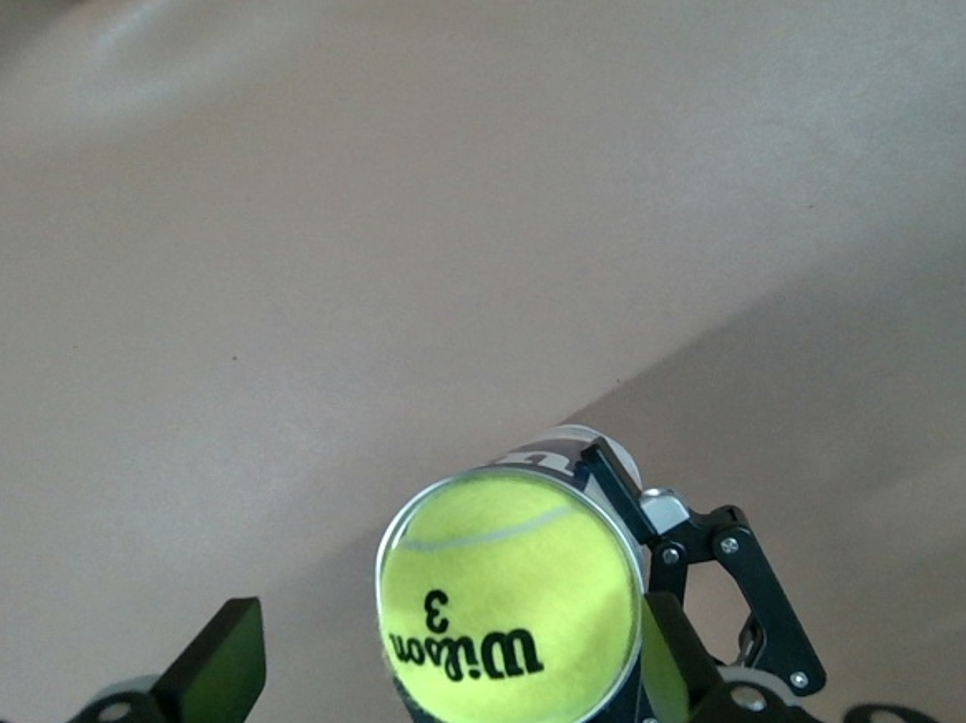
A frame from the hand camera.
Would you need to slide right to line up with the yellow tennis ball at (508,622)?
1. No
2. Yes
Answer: 2
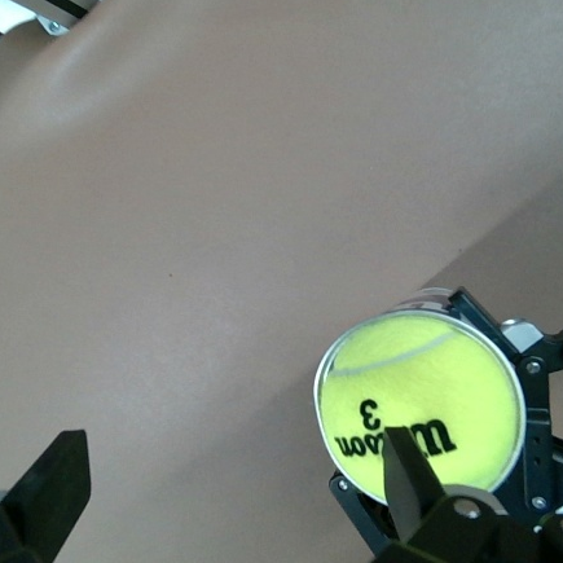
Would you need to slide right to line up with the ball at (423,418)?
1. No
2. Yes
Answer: 2
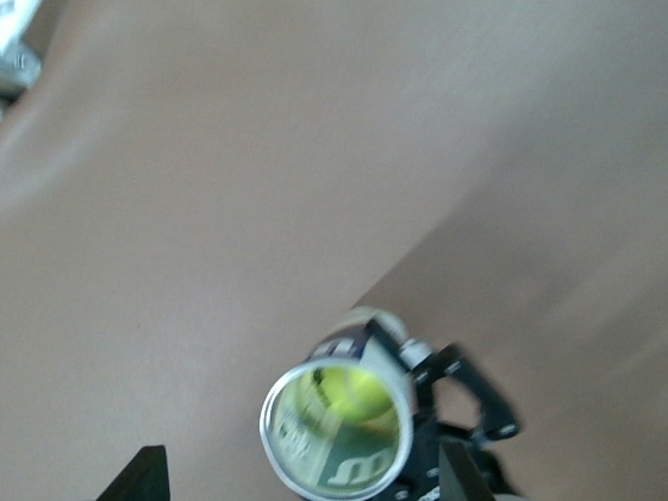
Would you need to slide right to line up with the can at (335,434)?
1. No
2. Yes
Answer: 2
